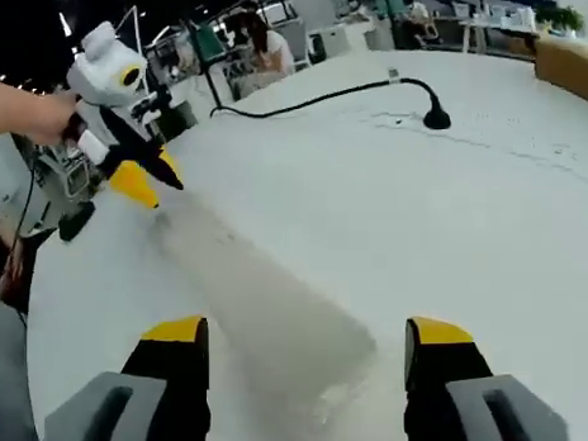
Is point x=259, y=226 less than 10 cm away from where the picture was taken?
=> no
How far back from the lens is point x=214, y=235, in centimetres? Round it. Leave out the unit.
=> 26
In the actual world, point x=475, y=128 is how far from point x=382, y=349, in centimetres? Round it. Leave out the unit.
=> 29
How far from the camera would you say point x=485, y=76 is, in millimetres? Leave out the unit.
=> 405
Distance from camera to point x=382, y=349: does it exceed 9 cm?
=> yes
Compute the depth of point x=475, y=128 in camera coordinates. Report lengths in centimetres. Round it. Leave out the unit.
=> 27
